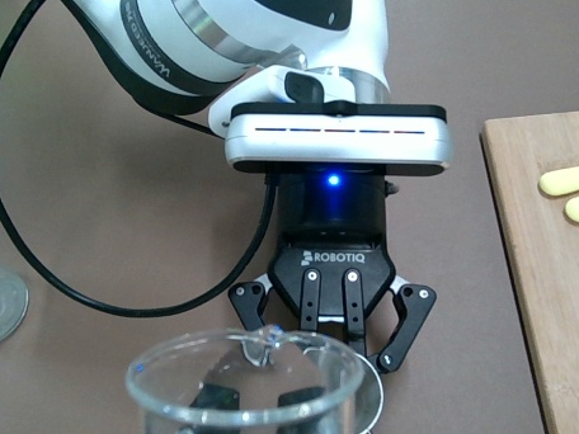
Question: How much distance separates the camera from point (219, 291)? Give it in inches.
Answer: Around 11.6 in.

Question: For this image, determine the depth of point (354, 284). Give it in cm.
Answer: Around 29.4 cm.

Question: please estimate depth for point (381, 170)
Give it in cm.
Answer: Around 26.9 cm.

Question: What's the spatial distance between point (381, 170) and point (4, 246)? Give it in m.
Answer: Around 0.380 m.

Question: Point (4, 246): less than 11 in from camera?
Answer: No.

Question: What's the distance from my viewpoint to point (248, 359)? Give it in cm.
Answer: Around 16.8 cm.

